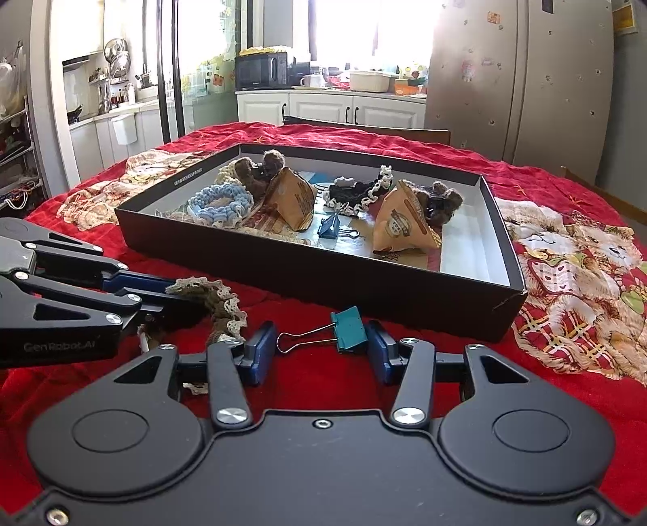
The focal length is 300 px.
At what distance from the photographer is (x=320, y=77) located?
176.8 cm

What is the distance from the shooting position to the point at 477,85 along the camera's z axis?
1.035 metres

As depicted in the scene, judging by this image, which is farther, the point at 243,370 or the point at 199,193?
the point at 199,193

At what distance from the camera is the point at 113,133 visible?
249.4cm

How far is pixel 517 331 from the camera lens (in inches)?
6.50

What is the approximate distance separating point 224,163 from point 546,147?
4.448ft

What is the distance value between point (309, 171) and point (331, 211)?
0.105 metres

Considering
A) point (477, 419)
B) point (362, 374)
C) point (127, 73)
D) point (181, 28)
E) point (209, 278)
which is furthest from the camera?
point (127, 73)

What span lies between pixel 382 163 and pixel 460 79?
43.69 inches

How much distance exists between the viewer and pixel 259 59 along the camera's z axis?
1.745 meters

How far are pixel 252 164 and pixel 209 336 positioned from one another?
0.192 metres

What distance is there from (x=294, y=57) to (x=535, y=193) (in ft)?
6.301

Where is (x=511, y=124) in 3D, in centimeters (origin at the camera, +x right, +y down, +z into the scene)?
(83.9, -57.2, 104.8)

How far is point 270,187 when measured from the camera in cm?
26.1

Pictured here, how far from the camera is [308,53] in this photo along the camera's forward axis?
1921 millimetres

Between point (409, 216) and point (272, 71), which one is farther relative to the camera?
point (272, 71)

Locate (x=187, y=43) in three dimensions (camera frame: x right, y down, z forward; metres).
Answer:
(-0.904, -1.415, 1.511)

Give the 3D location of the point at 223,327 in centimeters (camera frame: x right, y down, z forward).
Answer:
(-5.5, 4.1, 16.0)

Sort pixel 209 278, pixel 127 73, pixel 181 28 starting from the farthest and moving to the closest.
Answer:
pixel 127 73 → pixel 181 28 → pixel 209 278

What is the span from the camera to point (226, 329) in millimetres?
156

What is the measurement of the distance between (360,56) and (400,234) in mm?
2221

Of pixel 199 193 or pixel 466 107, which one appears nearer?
pixel 199 193

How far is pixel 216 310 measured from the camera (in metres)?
0.168
